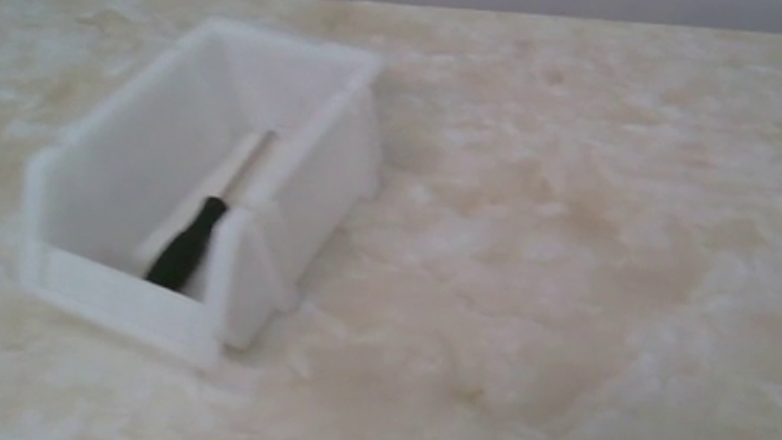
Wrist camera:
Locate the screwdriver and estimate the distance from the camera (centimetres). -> <196, 236>, 37.3 centimetres
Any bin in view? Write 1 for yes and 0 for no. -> 1
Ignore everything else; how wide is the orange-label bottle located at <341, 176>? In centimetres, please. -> There isn't an orange-label bottle in this view.
